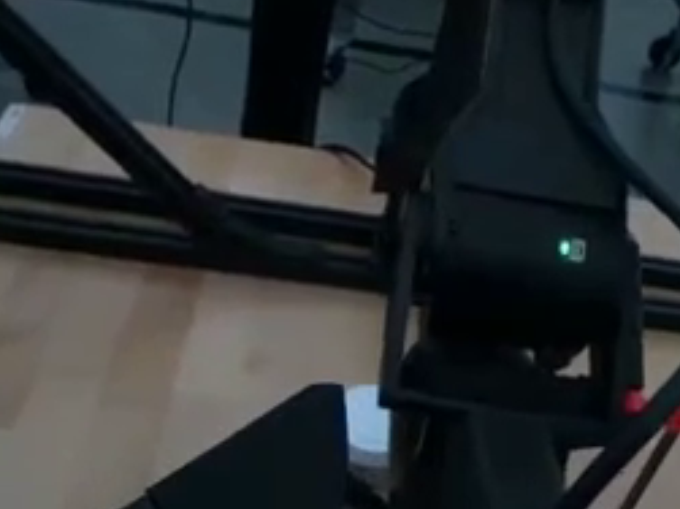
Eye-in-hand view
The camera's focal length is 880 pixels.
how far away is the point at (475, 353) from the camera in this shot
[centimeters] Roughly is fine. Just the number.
27
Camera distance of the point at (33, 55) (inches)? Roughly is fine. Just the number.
23
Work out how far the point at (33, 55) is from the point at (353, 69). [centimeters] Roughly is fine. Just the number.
204
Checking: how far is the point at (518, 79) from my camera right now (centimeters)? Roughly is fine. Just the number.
29
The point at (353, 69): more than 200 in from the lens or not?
Nope.
